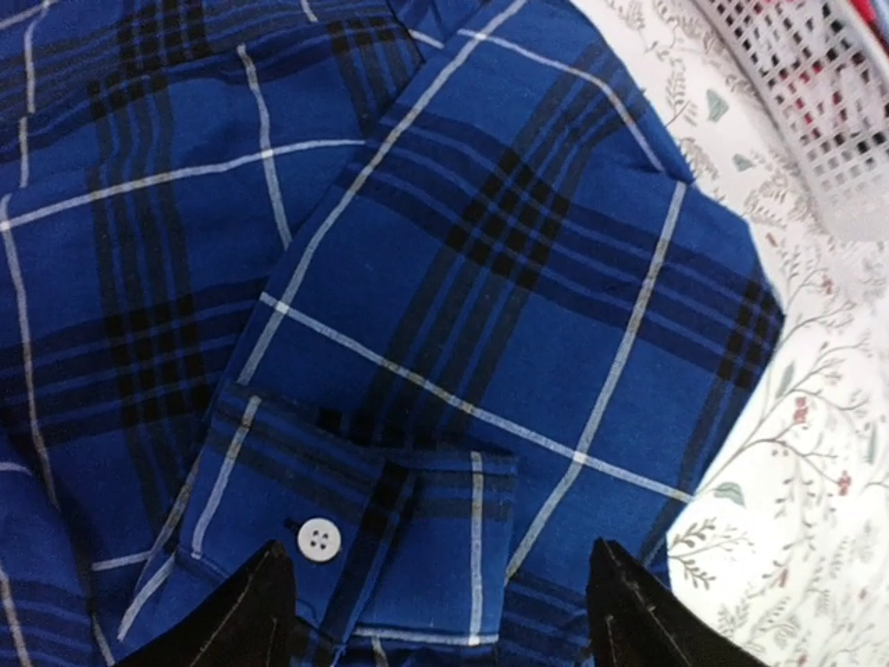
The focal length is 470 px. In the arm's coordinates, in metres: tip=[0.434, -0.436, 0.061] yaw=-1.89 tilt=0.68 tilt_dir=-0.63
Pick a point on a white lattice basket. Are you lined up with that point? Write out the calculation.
White lattice basket: at (813, 59)
Going straight down, the gripper lands at: (413, 533)
Error right in the picture ≈ 0.217 m
Error up in the picture ≈ 0.217 m
Picture right, in the arm's axes = (cos(yaw), sin(yaw)) = (cos(-1.89), sin(-1.89)) = (-0.314, -0.949)
Picture up, in the arm's axes = (-sin(yaw), cos(yaw)) = (0.949, -0.314)
Move = error right × picture right + error up × picture up = 0.217 × (-0.314, -0.949) + 0.217 × (0.949, -0.314) = (0.138, -0.274) m
Target = tip + move = (0.434, -0.436) + (0.138, -0.274) = (0.572, -0.710) m
Length of the move = √(0.138² + (-0.274)²) = 0.307 m
Lined up (within 0.02 m)? 0.307 ≥ 0.02, so no
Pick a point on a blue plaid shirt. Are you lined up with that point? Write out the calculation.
Blue plaid shirt: at (381, 267)
Going straight down, the gripper lands at: (413, 533)
Error right in the picture ≈ -0.009 m
Error up in the picture ≈ 0.079 m
Picture right, in the arm's axes = (cos(yaw), sin(yaw)) = (cos(-1.89), sin(-1.89)) = (-0.314, -0.949)
Picture up, in the arm's axes = (-sin(yaw), cos(yaw)) = (0.949, -0.314)
Move = error right × picture right + error up × picture up = -0.009 × (-0.314, -0.949) + 0.079 × (0.949, -0.314) = (0.078, -0.016) m
Target = tip + move = (0.434, -0.436) + (0.078, -0.016) = (0.512, -0.452) m
Length of the move = √(0.078² + (-0.016)²) = 0.080 m
Lined up (within 0.02 m)? 0.080 ≥ 0.02, so no
